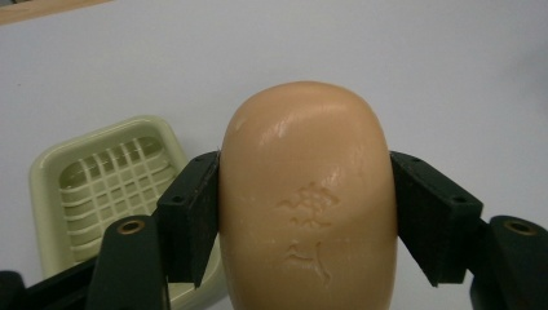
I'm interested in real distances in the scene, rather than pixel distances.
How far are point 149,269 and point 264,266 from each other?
3.2 cm

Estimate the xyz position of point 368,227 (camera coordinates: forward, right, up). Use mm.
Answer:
(77, 26, -20)

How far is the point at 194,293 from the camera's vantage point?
0.144 metres

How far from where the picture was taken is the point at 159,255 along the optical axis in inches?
2.23

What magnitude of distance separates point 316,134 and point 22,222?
0.209m

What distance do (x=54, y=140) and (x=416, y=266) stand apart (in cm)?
27.6

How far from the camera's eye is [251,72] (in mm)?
261

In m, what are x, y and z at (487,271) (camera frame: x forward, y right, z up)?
(0.062, 0.048, -0.026)

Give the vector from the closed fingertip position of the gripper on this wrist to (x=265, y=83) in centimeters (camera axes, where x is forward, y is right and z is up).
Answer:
(14.3, -1.7, 7.3)

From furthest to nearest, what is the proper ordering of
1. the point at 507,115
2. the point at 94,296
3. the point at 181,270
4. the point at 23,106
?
the point at 507,115 > the point at 23,106 > the point at 181,270 > the point at 94,296

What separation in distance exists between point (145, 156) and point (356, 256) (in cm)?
16.3

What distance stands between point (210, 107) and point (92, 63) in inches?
4.76

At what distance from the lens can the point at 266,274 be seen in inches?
2.98

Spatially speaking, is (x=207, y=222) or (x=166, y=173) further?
(x=166, y=173)

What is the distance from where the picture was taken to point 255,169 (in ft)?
0.256

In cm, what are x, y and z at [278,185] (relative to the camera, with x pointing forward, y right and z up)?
(7.7, 0.1, -0.8)

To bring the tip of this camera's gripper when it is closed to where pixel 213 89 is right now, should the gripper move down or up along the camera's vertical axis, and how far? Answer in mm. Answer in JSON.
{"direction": "up", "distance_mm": 65}

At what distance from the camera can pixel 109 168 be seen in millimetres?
187

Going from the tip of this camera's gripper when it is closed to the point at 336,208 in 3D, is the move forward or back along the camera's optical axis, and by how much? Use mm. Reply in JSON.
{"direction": "back", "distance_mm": 38}

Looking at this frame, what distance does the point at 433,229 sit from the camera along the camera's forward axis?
0.072 m

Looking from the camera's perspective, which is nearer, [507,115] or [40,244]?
[40,244]

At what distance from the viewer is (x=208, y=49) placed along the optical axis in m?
0.274

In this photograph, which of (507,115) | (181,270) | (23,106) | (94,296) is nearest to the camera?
(94,296)

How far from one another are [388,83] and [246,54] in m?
0.139

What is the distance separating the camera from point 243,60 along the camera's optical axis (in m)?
0.270

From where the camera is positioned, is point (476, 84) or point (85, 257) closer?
point (85, 257)

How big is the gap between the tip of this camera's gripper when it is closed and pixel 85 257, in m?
0.134
